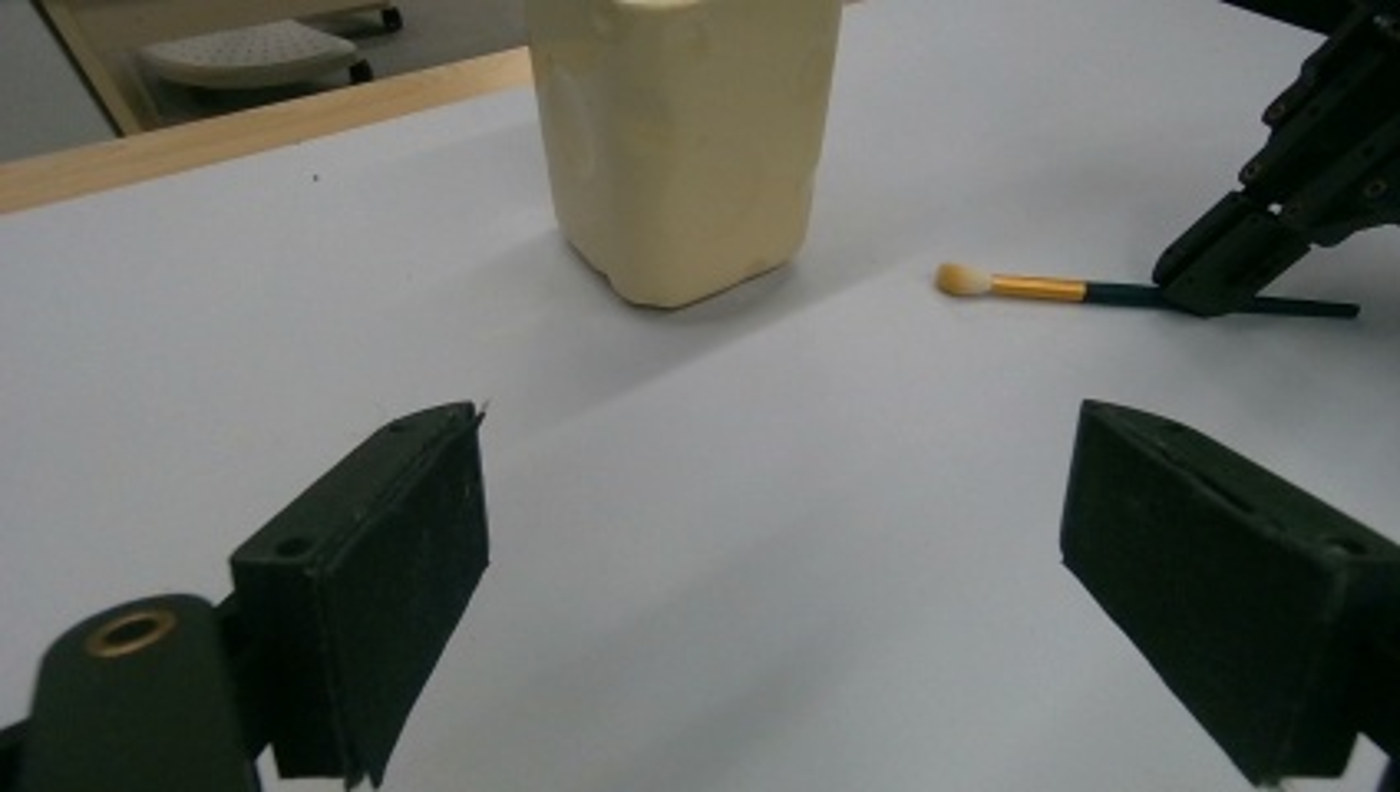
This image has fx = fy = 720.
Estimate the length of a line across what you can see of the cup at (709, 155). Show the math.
Physical size: about 9.7 cm
Edge pixels: (546, 155), (820, 155)
Apparent size = 820 - 546 = 274 px
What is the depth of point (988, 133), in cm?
36.5
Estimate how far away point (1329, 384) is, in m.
0.25
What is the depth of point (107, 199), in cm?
30.9
